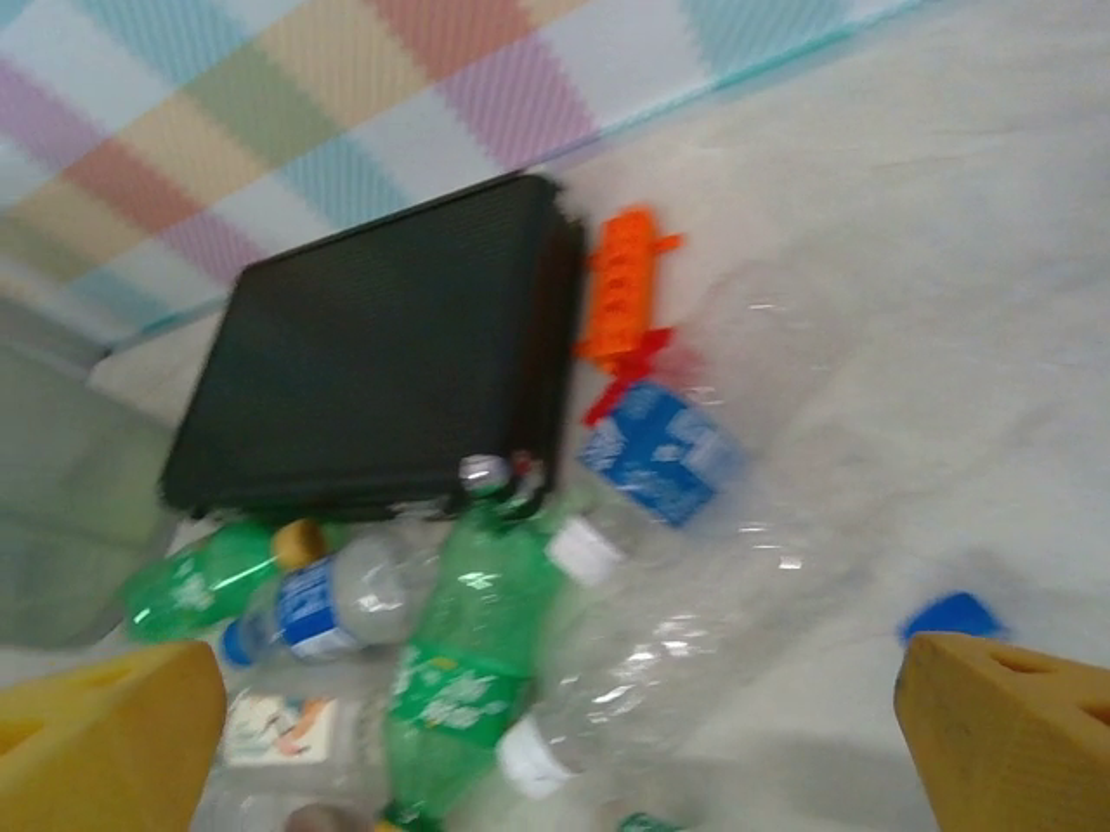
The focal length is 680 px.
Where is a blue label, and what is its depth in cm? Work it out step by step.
Pixel: (656, 446)
Endpoints: (611, 415), (719, 491)
Apparent size = sqrt((719 - 611)**2 + (491 - 415)**2) = 132 px
True size ~ 5.6 cm
Depth = focal length * true size / apparent size = 680 * 5.6 / 132 = 28.8 cm
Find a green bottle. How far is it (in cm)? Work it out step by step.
Pixel: (469, 663)
Endpoints: (412, 635), (533, 674)
Apparent size = sqrt((533 - 412)**2 + (674 - 635)**2) = 127 px
True size ~ 5.7 cm
Depth = focal length * true size / apparent size = 680 * 5.7 / 127 = 30.5 cm
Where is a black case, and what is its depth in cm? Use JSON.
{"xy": [394, 347], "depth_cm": 39.9}
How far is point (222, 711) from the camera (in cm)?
9.4
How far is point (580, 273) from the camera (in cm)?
42.1
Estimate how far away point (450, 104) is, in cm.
49.8
